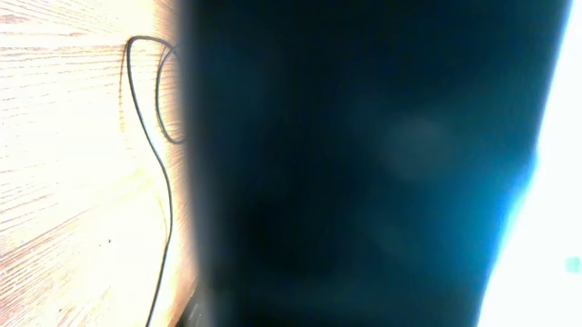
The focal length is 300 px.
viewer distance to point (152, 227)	46.9 cm
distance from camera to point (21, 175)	25.4 cm
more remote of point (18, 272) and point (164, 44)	point (164, 44)
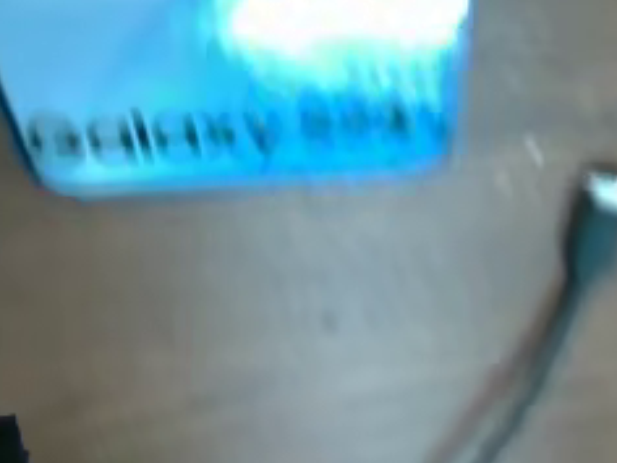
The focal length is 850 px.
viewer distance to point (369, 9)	12.7 cm
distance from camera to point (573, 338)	22.2 cm
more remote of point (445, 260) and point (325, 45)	point (445, 260)
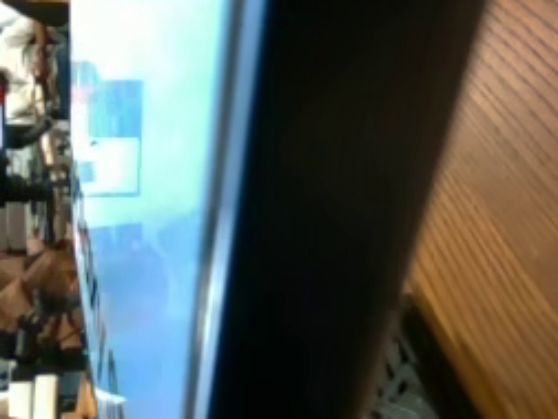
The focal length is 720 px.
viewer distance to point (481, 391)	40.9 cm
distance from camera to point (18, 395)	175.3 cm
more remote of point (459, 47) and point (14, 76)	point (14, 76)
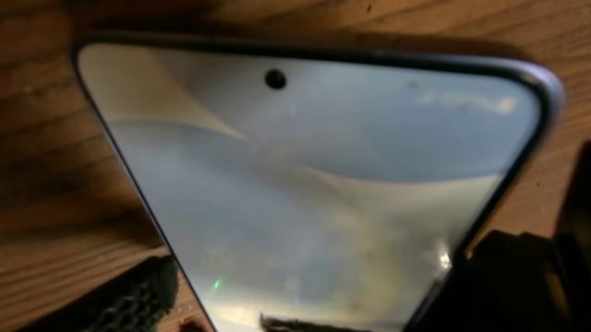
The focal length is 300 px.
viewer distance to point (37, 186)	7.3 cm
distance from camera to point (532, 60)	11.6 cm
